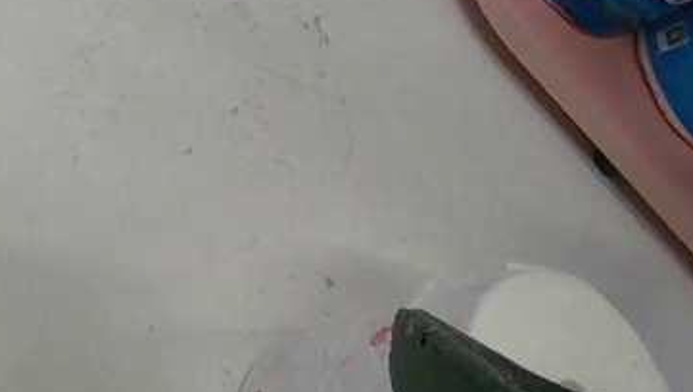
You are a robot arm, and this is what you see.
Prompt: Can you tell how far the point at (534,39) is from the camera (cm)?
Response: ~48.7 cm.

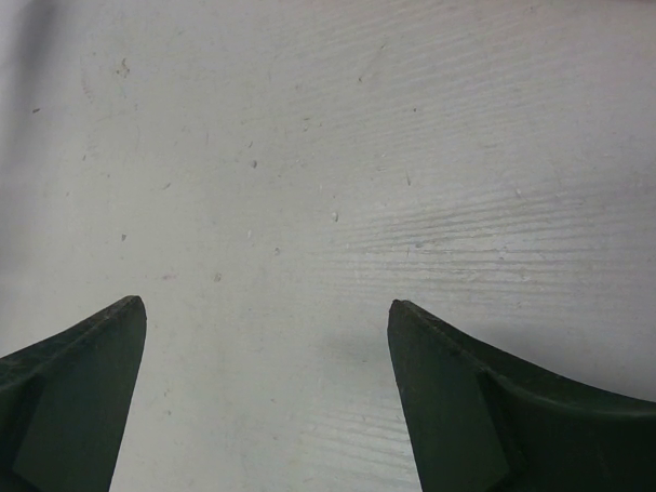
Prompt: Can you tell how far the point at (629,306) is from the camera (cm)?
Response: ~17.1 cm.

